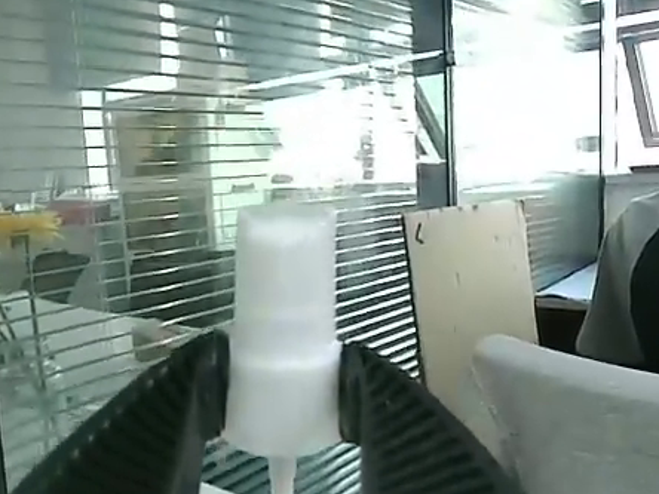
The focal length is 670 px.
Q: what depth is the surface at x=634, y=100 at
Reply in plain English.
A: Roughly 1970mm from the viewpoint.
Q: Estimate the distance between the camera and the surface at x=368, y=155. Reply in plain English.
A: It's roughly 1112mm from the lens.
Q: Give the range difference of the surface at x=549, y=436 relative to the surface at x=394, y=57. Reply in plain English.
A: My estimate is -616mm.
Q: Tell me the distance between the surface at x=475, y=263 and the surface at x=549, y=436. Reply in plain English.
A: Approximately 594mm.
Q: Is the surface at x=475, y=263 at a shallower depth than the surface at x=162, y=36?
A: Nope.
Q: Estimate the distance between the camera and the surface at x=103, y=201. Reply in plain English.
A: It's roughly 733mm from the lens.
